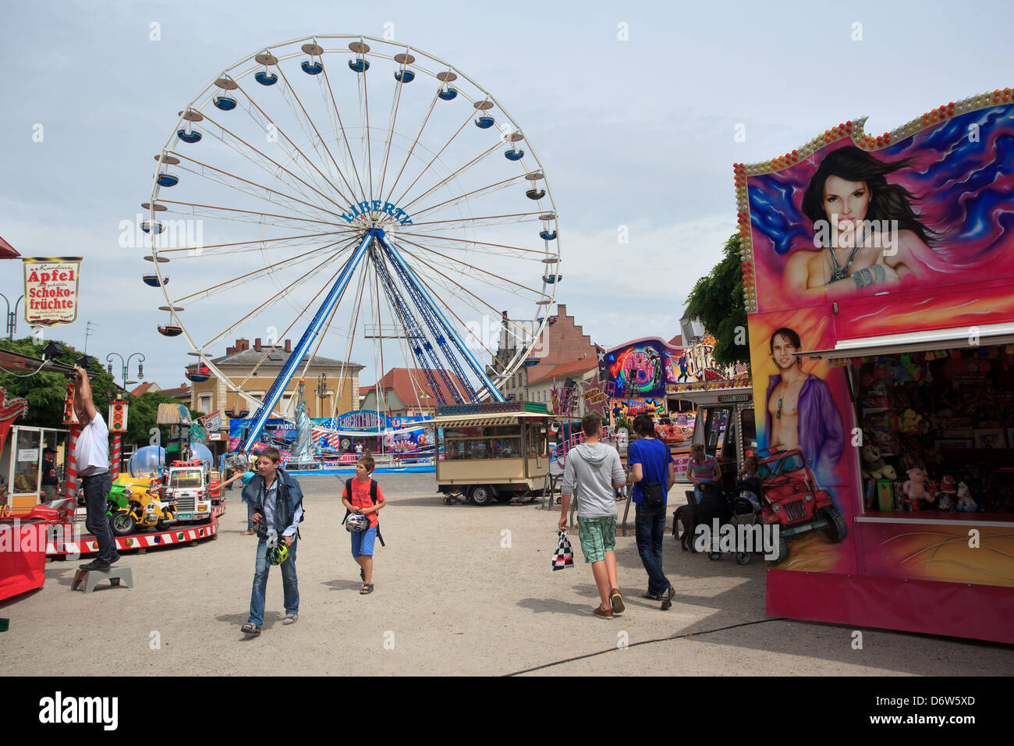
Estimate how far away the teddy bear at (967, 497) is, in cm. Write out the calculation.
Edges: (964, 481), (964, 512)
Actual size: about 25.8 cm
Apparent size = 512 - 481 = 31 px
Focal length: about 700 px
Distance from the camera = focal length * actual size / apparent size = 700 * 25.8 / 31 = 582.6 cm
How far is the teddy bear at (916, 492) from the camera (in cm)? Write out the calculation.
Edges: (907, 470), (920, 509)
Actual size: about 35.5 cm
Apparent size = sqrt((920 - 907)^2 + (509 - 470)^2) = 41 px
Distance from the camera = focal length * actual size / apparent size = 700 * 35.5 / 41 = 606.1 cm
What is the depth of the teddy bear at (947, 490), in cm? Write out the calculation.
Edges: (948, 474), (946, 511)
Actual size: about 31.5 cm
Apparent size = sqrt((948 - 946)^2 + (511 - 474)^2) = 37 px
Distance from the camera = focal length * actual size / apparent size = 700 * 31.5 / 37 = 595.9 cm
